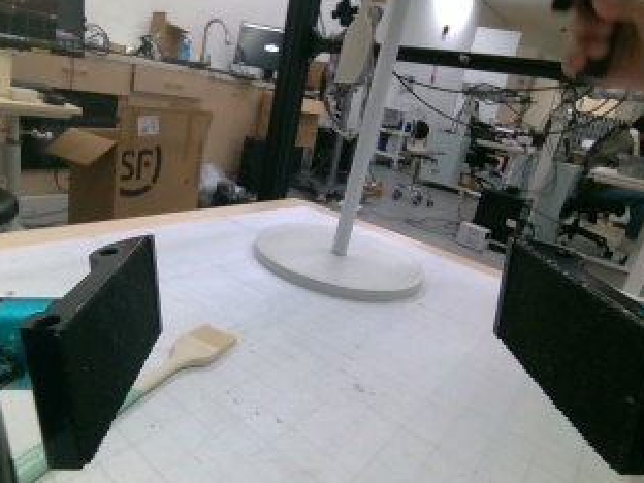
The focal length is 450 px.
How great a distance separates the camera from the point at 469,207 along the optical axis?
12.976ft

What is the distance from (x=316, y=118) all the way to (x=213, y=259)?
10.707 feet

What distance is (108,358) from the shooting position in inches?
2.71

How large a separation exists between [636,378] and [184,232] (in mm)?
532

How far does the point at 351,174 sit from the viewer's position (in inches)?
20.78

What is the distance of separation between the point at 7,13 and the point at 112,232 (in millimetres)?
1591

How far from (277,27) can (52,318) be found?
14.206ft

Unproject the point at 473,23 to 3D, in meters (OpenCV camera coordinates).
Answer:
(1.580, -2.283, 4.797)

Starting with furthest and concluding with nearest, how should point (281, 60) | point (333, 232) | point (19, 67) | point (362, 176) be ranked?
1. point (19, 67)
2. point (281, 60)
3. point (333, 232)
4. point (362, 176)

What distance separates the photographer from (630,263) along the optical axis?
10.406 ft

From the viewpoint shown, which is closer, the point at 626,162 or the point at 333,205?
the point at 626,162

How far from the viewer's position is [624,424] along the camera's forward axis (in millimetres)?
71

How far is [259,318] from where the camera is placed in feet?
1.269

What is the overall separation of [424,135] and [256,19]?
1.944 m

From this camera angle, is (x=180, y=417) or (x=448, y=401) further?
(x=448, y=401)

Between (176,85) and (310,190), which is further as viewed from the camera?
(310,190)

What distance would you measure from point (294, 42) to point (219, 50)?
2459 mm

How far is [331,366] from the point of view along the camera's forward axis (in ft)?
1.128

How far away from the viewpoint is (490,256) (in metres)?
2.967

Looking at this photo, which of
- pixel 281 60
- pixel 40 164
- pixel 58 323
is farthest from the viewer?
pixel 40 164

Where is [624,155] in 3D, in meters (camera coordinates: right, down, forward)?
(1.843, -0.525, 2.879)

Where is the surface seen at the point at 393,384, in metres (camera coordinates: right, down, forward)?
(0.052, 0.107, 0.339)

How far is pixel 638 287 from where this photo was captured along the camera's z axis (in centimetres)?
290.6
